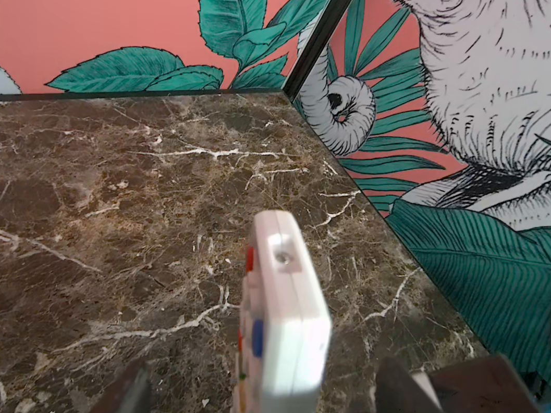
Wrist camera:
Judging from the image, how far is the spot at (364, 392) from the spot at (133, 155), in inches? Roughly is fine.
Close to 17 in.
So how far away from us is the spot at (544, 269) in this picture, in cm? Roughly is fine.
I'd say 61 cm.
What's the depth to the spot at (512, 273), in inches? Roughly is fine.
Depth: 25 in.
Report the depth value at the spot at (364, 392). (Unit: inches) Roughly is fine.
Estimated at 19 in.
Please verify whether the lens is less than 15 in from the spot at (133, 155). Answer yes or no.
no
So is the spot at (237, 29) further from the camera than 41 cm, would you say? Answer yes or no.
yes
